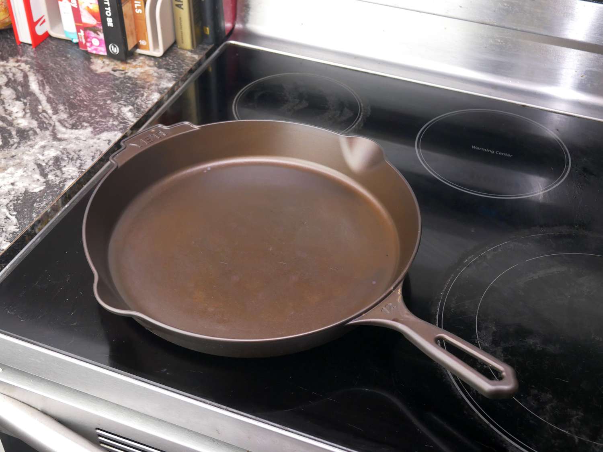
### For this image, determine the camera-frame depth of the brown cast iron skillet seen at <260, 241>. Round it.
about 0.89 m

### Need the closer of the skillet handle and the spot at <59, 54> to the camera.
the skillet handle

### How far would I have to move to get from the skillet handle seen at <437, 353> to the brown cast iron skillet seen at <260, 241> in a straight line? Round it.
about 0.26 m

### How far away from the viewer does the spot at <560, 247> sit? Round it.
about 0.91 m

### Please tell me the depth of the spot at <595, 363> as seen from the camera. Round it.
about 0.80 m

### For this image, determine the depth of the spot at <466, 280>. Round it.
about 0.86 m

